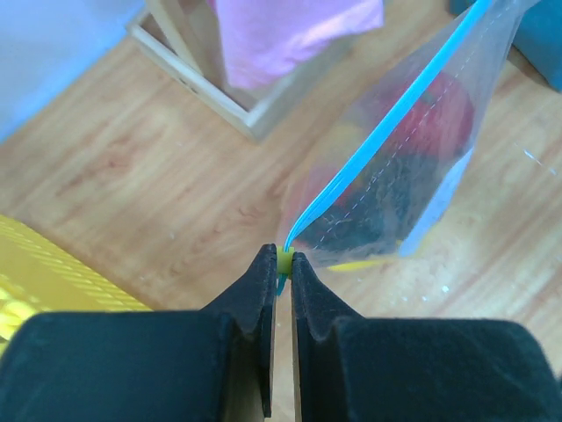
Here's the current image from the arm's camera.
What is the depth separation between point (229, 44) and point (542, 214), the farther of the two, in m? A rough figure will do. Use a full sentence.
The depth offset of point (542, 214) relative to point (229, 44) is 0.15 m.
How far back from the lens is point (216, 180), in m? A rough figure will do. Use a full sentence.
The range from the camera to point (216, 180) is 0.45 m.
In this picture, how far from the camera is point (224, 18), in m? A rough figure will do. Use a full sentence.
Point (224, 18) sits 0.22 m from the camera.
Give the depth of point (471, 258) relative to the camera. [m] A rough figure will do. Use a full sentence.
Point (471, 258) appears at a camera distance of 0.39 m.
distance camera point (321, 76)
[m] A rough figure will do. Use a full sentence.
Along the camera's viewing axis, point (321, 76) is 0.46 m out.
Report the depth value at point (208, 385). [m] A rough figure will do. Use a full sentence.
Point (208, 385) has a depth from the camera of 0.03 m.
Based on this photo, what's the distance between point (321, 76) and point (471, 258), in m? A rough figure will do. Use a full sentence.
In the real scene, point (321, 76) and point (471, 258) are separated by 0.29 m, point to point.
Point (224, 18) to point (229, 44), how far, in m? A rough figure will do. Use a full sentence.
Point (224, 18) and point (229, 44) sit about 0.02 m from each other.
